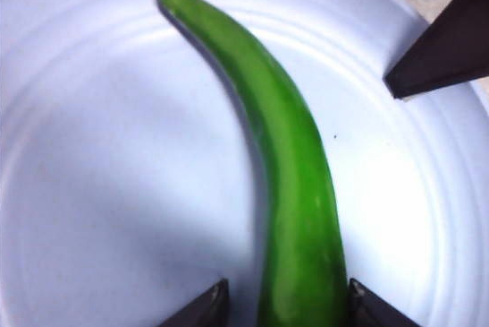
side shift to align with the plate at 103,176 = left: 7 centimetres
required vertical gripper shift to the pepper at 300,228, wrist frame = up: 2 centimetres
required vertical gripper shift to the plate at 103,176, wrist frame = up: 3 centimetres
